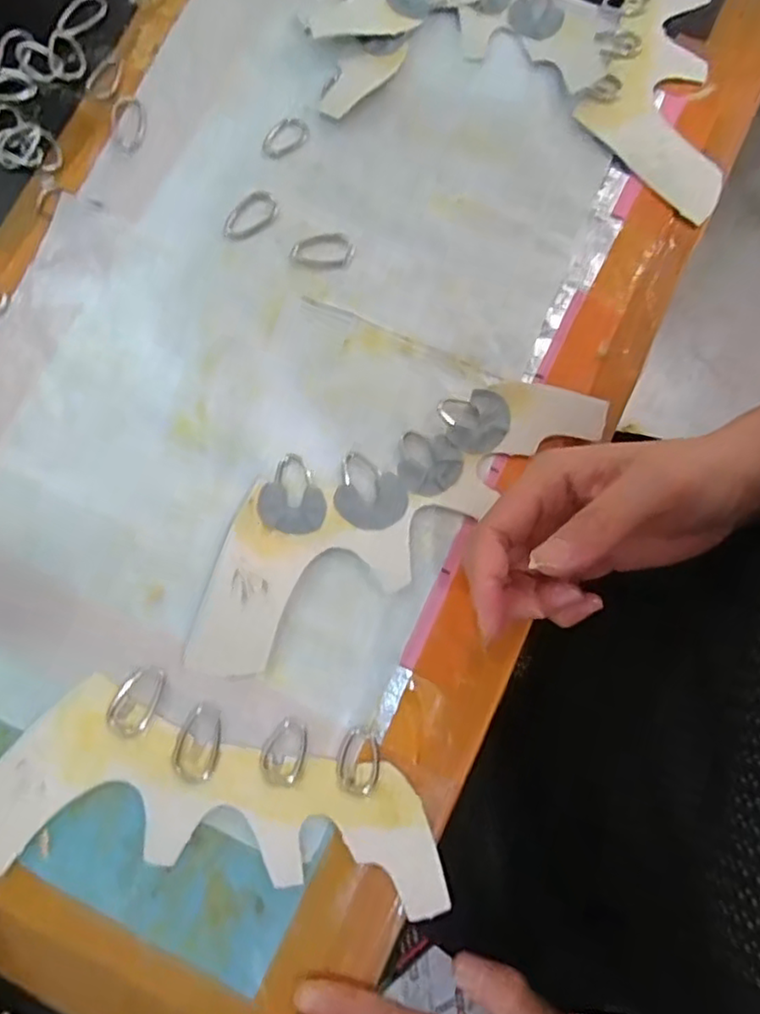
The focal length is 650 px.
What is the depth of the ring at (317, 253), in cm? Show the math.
Endpoints: (289, 253), (354, 249)
Real size ≈ 3.6 cm
Size in the image = sqrt((354 - 289)^2 + (253 - 249)^2) = 65 px
Distance = focal length * real size / size in the image = 650 * 3.6 / 65 = 36.0 cm
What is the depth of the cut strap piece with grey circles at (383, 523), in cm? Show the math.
Endpoints: (184, 651), (606, 403)
Real size ≈ 24.5 cm
Size in the image = sqrt((606 - 184)^2 + (651 - 403)^2) = 489 px
Distance = focal length * real size / size in the image = 650 * 24.5 / 489 = 32.6 cm
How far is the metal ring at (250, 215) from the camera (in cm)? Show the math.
Endpoints: (224, 237), (273, 198)
Real size ≈ 3.5 cm
Size in the image = sqrt((273 - 224)^2 + (237 - 198)^2) = 63 px
Distance = focal length * real size / size in the image = 650 * 3.5 / 63 = 36.1 cm
